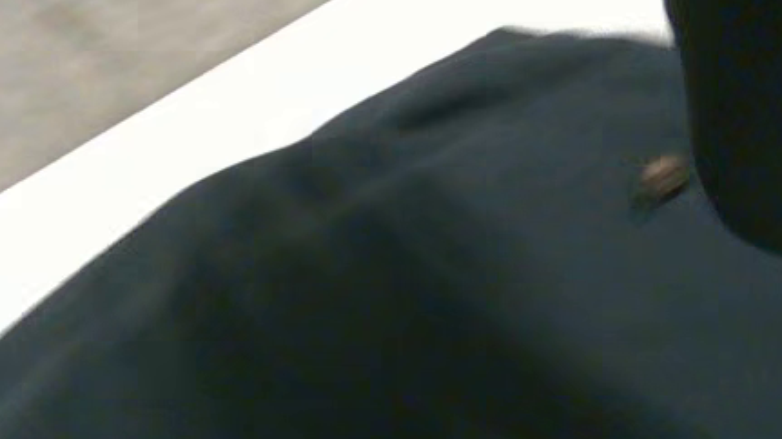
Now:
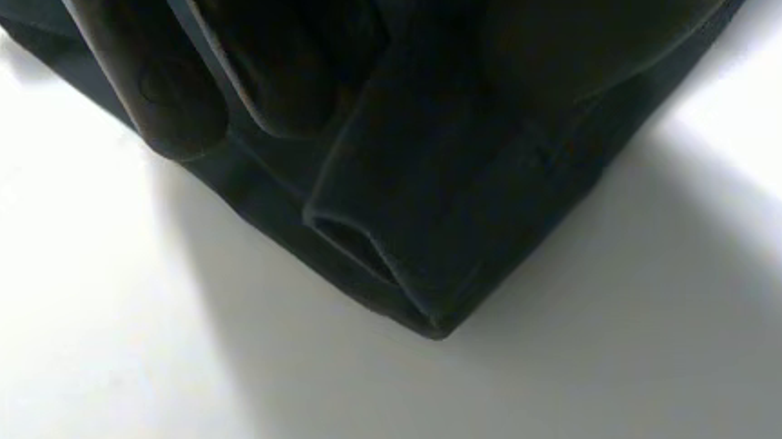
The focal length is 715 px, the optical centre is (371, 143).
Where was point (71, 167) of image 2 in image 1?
out of view
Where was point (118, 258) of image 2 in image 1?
out of view
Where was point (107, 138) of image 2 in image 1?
out of view
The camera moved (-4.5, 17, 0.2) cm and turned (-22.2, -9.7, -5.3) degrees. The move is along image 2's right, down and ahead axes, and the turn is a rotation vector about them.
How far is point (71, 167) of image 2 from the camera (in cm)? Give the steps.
Same point in image 1: out of view, so can't triangulate
Estimated depth ≈ 19.1 cm
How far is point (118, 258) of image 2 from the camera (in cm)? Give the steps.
Same point in image 1: out of view, so can't triangulate
Estimated depth ≈ 16.1 cm
